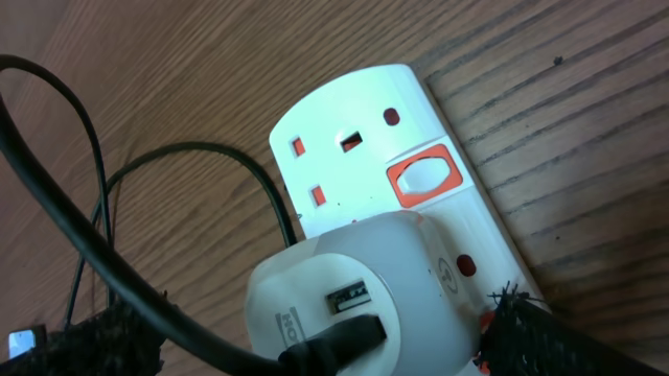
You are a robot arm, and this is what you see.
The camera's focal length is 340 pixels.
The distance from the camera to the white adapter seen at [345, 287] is 8.8 cm.
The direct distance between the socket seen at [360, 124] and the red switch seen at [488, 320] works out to 7.6 cm.
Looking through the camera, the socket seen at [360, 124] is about 12.5 cm away.
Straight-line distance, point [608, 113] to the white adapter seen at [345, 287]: 10.0 cm.
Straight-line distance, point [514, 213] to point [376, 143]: 5.5 cm.
